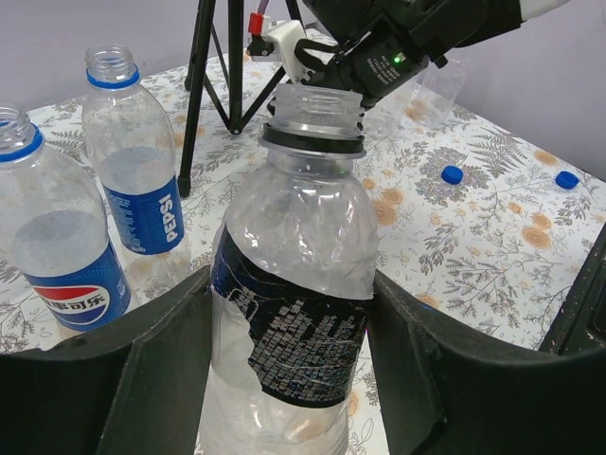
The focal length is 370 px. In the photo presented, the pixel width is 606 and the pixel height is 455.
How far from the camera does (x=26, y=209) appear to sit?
19.1cm

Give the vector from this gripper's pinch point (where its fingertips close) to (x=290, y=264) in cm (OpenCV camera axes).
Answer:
(0.0, -0.9, -5.1)

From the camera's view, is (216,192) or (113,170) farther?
(216,192)

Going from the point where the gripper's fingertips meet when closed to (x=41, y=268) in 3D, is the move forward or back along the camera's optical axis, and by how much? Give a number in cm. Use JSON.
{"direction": "forward", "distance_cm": 6.6}

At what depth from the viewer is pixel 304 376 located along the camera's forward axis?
0.109 metres

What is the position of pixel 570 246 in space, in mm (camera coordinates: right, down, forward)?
(377, 22, 503)

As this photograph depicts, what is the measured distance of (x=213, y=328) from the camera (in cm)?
13.2

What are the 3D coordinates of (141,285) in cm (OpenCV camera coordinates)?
(-15.4, 5.5, 37.0)

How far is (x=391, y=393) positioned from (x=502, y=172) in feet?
1.946

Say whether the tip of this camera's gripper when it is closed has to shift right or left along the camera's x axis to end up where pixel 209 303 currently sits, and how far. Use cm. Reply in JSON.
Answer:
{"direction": "left", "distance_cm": 2.9}

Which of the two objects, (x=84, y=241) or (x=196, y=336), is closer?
(x=196, y=336)

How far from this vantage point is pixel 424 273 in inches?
17.36

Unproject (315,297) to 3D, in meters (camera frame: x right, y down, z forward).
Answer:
(0.005, 0.018, 0.100)

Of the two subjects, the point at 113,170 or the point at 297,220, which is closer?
the point at 297,220

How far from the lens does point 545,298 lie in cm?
44.0

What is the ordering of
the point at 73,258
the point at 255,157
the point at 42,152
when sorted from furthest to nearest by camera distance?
the point at 255,157
the point at 73,258
the point at 42,152

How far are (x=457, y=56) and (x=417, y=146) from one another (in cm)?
26.0

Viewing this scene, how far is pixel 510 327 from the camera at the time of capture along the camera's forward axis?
0.407 metres

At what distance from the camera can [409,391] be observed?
3.54 inches

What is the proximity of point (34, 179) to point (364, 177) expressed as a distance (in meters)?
0.425

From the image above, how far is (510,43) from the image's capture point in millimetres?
653

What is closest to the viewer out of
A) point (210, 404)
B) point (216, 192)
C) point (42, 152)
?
point (210, 404)

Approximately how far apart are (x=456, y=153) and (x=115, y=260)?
547 millimetres

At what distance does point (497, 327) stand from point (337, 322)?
0.375m

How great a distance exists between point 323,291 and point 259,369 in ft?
0.105

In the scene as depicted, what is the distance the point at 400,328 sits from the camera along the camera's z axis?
0.098 metres

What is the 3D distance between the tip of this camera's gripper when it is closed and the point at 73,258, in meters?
0.152
